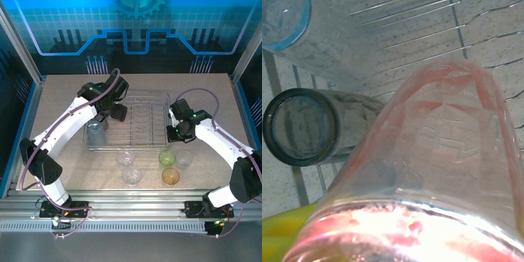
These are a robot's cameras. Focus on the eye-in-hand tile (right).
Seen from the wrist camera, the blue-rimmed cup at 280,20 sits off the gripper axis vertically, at 7.4 centimeters up.
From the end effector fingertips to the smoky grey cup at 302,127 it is 12.0 centimeters.
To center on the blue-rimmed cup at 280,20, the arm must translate left.
